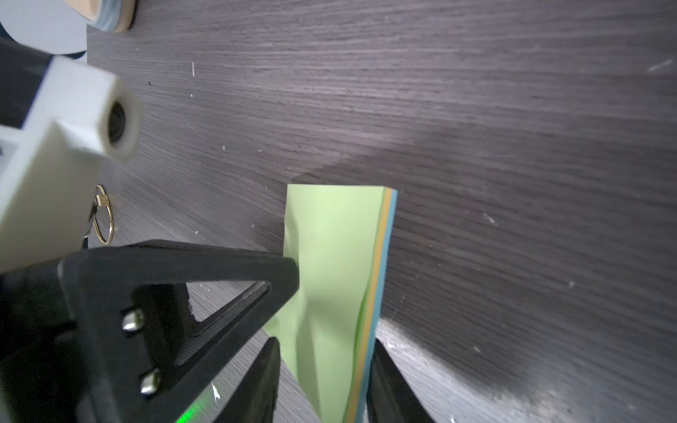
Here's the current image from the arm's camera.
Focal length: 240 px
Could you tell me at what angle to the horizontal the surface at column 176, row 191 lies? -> about 0 deg
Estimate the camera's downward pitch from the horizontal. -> about 61 deg
